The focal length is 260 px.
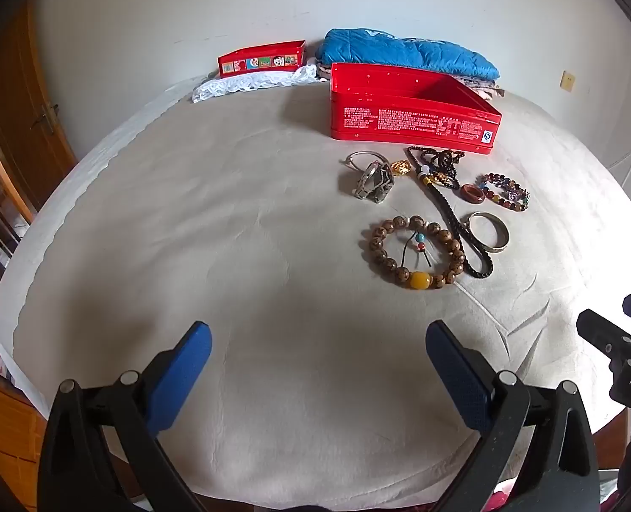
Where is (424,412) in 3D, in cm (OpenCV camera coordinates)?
(6.6, 9.6, 12.7)

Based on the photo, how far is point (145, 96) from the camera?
0.75 metres

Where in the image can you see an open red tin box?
(411,116)

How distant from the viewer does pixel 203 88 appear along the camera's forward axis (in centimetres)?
49.1

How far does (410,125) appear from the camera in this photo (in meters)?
0.29

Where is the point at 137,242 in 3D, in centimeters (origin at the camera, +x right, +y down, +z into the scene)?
(-18.5, -1.4, 22.4)

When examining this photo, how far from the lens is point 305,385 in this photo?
145mm

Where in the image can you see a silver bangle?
(487, 232)

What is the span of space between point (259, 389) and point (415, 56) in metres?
0.69

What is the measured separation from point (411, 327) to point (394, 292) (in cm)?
2.9

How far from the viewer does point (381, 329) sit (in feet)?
0.54

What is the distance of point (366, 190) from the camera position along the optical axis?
0.24m

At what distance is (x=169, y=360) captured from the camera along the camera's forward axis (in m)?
0.07

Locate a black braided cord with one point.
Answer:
(466, 237)

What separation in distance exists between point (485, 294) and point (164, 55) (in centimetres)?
115.1

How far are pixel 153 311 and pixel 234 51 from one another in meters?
0.84

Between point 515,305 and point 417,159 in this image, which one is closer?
point 515,305

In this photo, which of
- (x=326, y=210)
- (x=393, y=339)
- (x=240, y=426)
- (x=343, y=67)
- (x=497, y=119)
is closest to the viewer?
(x=240, y=426)

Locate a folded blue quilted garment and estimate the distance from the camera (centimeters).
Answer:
[407,53], 45.2 centimeters

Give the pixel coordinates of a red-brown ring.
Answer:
(473,194)

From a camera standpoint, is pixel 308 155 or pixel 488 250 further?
pixel 308 155

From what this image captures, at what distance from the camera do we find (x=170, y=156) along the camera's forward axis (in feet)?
1.09

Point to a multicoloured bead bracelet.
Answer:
(504, 193)
